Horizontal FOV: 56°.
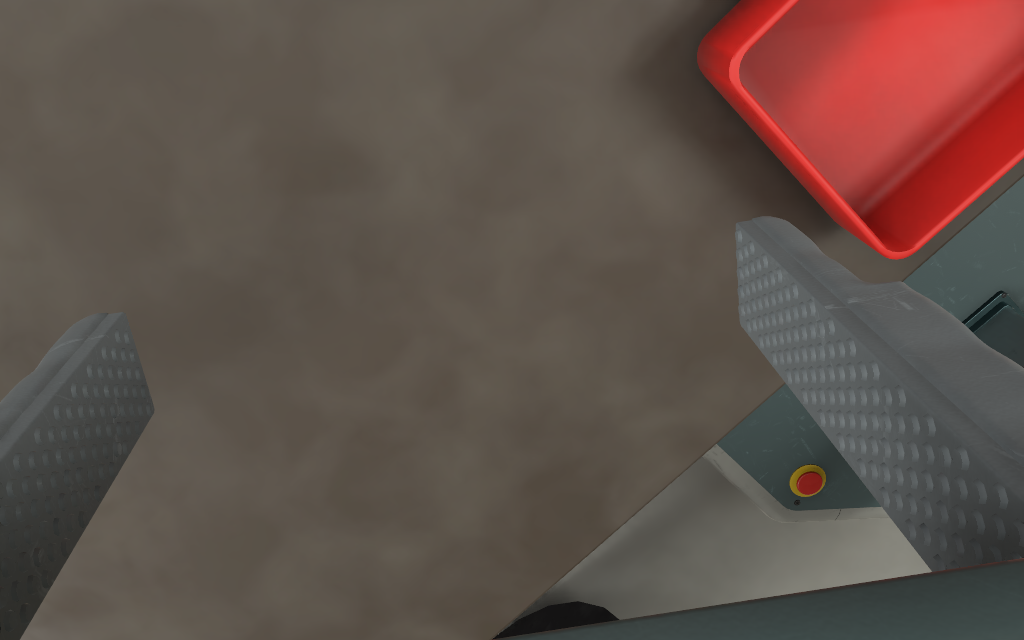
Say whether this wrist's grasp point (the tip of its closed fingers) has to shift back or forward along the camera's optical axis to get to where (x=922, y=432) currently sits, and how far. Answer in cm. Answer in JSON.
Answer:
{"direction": "back", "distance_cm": 8.1}

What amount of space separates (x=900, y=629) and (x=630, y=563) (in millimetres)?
1566

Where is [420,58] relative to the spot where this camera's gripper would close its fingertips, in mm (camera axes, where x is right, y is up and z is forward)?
(-17, 93, 137)

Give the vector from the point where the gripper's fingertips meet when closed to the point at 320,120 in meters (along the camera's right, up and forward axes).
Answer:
(-0.054, 0.072, 0.142)

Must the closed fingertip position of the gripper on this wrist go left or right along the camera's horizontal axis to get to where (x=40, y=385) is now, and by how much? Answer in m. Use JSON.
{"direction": "left", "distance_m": 0.067}

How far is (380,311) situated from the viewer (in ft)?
1.245

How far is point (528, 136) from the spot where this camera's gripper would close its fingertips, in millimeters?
167

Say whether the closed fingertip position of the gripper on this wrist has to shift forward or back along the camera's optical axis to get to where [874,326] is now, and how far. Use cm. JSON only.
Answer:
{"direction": "back", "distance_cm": 6.2}

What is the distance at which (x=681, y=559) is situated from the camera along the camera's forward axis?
1590mm

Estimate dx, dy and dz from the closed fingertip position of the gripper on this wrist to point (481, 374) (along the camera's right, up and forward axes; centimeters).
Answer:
(0.3, -2.3, 18.6)

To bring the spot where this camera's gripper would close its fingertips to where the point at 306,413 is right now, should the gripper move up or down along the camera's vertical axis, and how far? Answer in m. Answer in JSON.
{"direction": "down", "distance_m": 0.039}

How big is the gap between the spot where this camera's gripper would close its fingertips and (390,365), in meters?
0.185

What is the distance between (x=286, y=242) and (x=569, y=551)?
18.4 cm

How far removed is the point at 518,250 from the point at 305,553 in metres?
0.164

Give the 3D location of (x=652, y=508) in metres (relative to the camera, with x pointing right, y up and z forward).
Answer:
(0.225, -0.302, 1.548)

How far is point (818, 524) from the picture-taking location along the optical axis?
1.588 meters

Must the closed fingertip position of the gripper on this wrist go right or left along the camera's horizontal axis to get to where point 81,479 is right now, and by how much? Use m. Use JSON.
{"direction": "left", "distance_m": 0.060}

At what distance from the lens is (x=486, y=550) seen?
1.397 feet

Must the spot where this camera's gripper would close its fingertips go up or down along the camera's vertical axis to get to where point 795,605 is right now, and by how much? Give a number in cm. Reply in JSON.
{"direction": "down", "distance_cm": 2.3}

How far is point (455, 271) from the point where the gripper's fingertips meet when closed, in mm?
170
